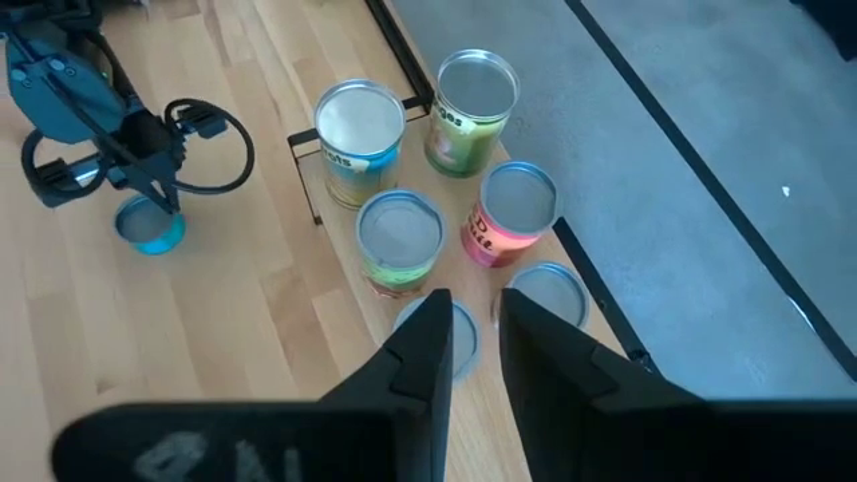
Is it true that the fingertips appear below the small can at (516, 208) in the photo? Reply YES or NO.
YES.
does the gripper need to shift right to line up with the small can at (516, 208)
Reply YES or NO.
YES.
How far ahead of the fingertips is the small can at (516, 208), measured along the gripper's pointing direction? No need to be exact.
9 inches.
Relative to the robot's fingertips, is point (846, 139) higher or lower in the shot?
Higher.
